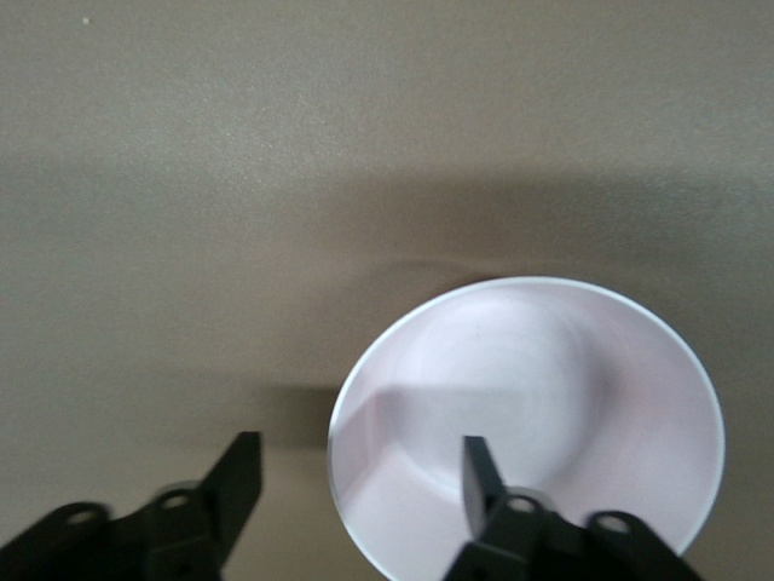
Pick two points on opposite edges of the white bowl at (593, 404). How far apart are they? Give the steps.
Real size ~ 12.0 cm
Opposite edges: (329, 445), (717, 400)
Size in the image = sqrt((717 - 329)**2 + (445 - 400)**2) = 391 px
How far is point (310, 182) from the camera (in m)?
0.169
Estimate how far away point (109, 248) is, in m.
0.178
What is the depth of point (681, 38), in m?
0.153
